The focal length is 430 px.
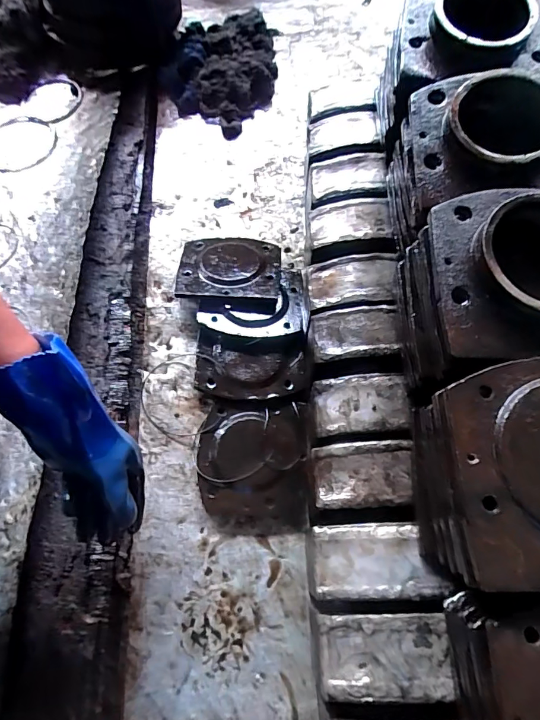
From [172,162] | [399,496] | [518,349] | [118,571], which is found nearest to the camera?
[518,349]

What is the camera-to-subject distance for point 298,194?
0.816m

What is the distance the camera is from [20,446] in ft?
1.850

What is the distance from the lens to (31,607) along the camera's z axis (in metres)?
0.496

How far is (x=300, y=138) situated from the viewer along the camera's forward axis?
0.873 meters

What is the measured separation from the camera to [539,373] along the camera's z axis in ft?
1.006

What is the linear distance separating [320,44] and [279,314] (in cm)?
87.8

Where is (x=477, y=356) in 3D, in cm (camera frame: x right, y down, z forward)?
(15.3, -0.2, 31.8)

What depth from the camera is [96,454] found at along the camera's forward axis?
0.404m

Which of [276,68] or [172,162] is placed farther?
[276,68]

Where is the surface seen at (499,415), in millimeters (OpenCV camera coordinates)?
(158, 38, 296)

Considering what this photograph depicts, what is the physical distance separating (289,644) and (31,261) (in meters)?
0.687

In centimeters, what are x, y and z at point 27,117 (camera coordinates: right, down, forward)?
(-52.2, -52.2, 93.1)

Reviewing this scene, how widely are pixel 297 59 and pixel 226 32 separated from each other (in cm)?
19.9

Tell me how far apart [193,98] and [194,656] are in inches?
39.92

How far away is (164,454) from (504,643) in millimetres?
425

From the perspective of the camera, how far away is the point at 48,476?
21.93 inches

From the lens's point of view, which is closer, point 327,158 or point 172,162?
point 327,158

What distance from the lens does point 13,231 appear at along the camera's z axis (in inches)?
30.81

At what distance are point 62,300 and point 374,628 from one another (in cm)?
57.9

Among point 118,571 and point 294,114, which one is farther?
point 294,114

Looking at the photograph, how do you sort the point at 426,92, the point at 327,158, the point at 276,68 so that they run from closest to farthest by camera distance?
the point at 426,92, the point at 327,158, the point at 276,68

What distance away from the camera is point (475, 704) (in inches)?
12.73
